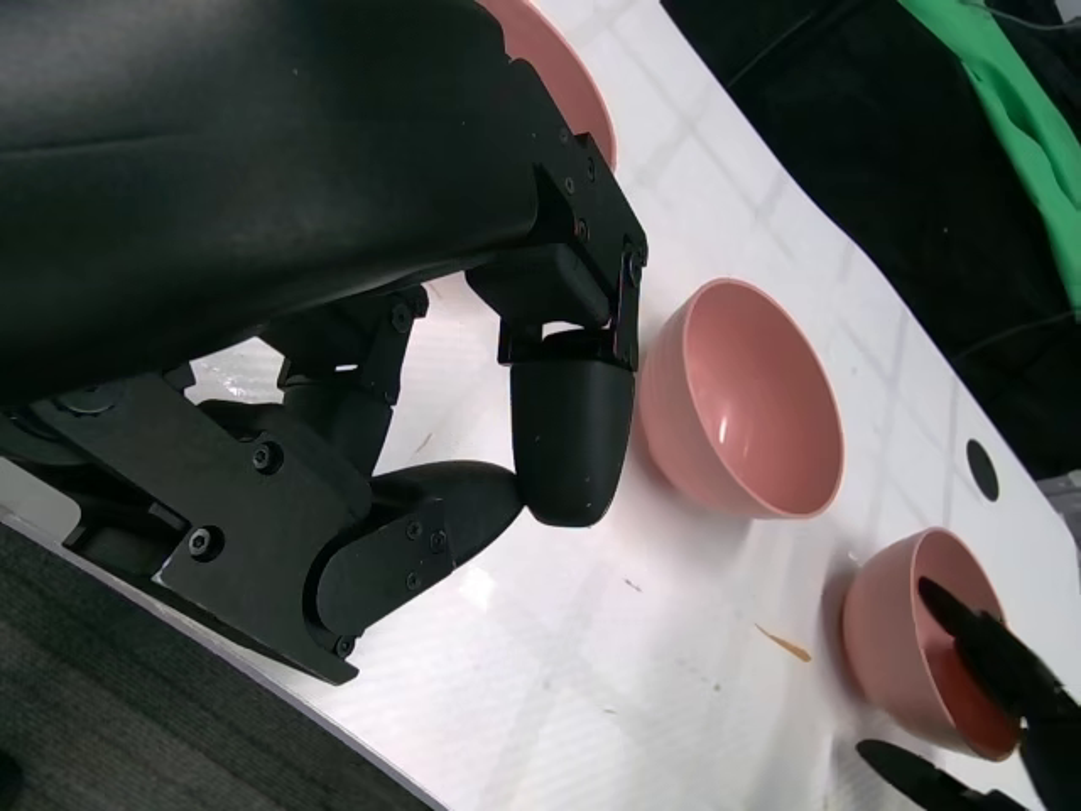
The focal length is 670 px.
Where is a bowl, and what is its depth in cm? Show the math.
Location: (737, 406)
Edges: (661, 330), (832, 501)
Size in pixels = √((832 - 661)² + (501 - 330)²) = 242 px
Real size ≈ 12.1 cm
Depth = focal length × real size / size in pixels = 670 × 12.1 / 242 = 33.5 cm
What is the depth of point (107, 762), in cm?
73.1
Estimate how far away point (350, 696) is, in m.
0.210
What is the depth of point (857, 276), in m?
0.572
